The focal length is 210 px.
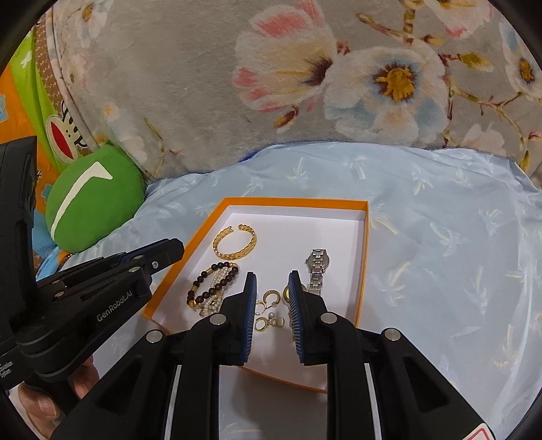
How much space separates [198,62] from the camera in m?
0.254

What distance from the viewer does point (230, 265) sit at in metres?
0.245

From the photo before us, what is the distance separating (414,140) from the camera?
281mm

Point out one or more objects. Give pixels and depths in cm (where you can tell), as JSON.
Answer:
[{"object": "shallow orange-rimmed tray", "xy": [361, 257]}, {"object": "green cushion", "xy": [91, 200]}, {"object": "floral blanket", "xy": [305, 84], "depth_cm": 26.7}, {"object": "gold cuff bracelet", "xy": [235, 242]}, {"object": "pale blue bed cover", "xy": [440, 237], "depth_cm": 18.8}, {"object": "watch", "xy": [315, 267], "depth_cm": 21.0}]

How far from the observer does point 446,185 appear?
22.0cm

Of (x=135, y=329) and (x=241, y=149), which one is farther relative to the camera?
(x=241, y=149)

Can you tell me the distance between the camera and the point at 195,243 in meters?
0.263

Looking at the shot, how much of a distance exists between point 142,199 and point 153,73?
0.322 meters

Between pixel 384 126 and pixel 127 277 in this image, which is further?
pixel 384 126

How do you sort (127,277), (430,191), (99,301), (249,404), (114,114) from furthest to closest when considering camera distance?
(114,114) > (430,191) > (249,404) > (127,277) > (99,301)

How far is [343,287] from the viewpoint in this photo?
0.193 meters

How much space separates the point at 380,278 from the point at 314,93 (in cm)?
28.0

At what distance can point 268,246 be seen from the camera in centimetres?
25.7

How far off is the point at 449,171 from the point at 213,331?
0.358 metres

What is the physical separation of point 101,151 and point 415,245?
75.3 centimetres

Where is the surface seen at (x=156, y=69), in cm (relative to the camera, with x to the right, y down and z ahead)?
(-21.6, -29.5, 26.0)

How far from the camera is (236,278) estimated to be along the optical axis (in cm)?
23.5

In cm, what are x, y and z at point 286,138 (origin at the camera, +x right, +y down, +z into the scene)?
(2.6, -16.3, 36.1)
